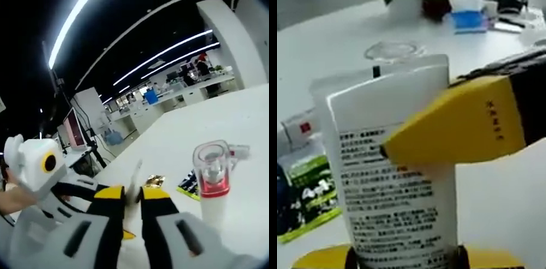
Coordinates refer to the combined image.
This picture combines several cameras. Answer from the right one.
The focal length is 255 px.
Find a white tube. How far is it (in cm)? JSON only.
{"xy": [392, 227], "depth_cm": 9.7}
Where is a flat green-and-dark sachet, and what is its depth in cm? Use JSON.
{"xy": [297, 191], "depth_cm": 28.0}
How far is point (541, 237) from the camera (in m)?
0.219
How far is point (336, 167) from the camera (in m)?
0.096
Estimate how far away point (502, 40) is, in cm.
72.6
